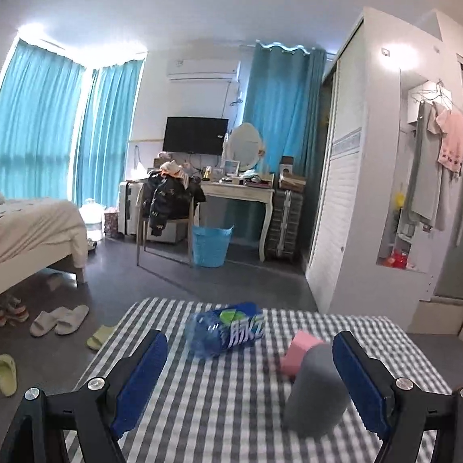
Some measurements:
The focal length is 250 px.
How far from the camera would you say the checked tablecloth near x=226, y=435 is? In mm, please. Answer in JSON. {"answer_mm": 231}
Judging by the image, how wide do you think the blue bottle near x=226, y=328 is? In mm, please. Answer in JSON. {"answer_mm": 61}
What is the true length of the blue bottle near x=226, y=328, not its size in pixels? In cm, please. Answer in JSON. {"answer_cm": 11.9}
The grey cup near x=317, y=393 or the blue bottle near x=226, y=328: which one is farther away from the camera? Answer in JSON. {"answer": "blue bottle"}
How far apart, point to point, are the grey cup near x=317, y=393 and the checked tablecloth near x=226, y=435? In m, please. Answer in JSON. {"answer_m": 0.113}
